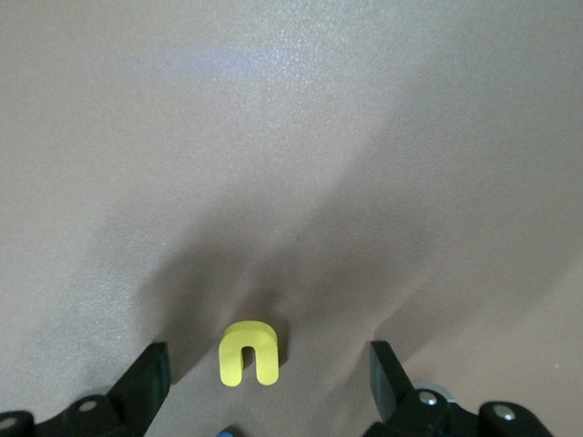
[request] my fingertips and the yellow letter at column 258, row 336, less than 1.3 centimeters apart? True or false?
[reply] false
